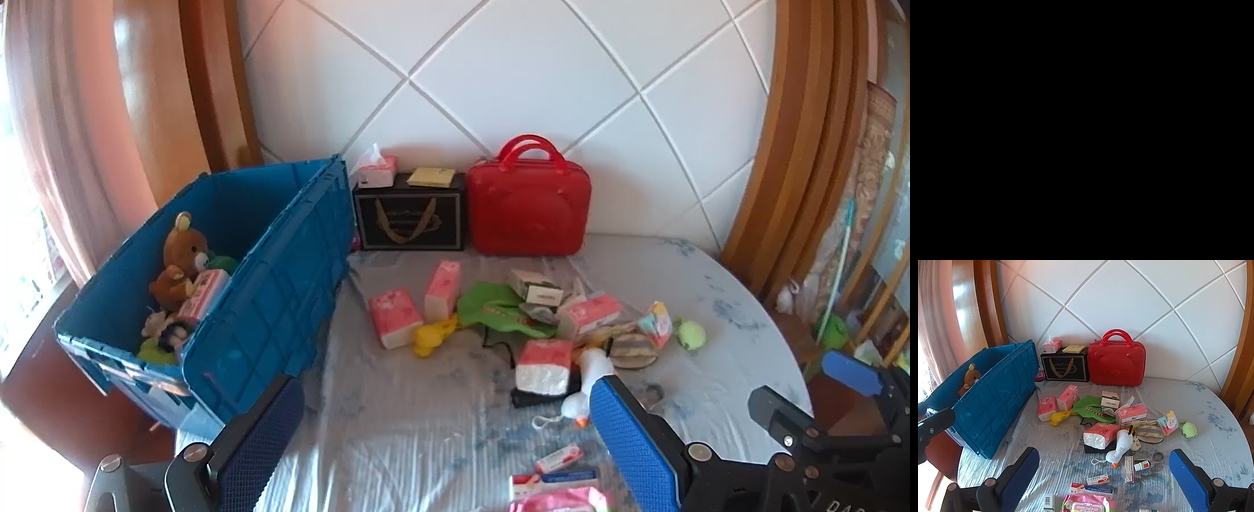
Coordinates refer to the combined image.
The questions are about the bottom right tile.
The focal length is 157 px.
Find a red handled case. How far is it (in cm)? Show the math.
Pixel: (1116, 364)
Endpoints: (1086, 356), (1146, 359)
Apparent size = sqrt((1146 - 1086)^2 + (359 - 356)^2) = 60 px
Actual size: about 30.1 cm
Distance from the camera = focal length * actual size / apparent size = 157 * 30.1 / 60 = 78.8 cm
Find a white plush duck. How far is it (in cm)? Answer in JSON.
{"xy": [1121, 446], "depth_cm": 50.5}
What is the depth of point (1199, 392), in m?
0.819
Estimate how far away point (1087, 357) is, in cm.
79.3
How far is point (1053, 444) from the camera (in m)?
0.595
